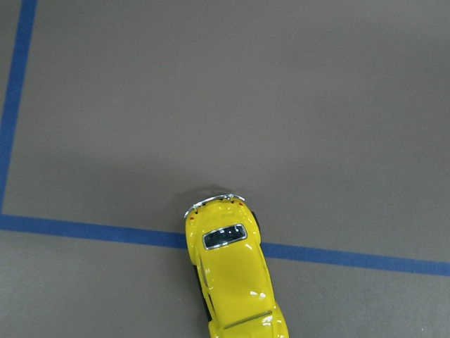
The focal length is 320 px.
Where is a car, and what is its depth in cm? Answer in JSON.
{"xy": [222, 228], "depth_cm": 19.7}
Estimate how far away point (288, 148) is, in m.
0.234
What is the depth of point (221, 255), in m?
0.191
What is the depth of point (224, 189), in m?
0.228
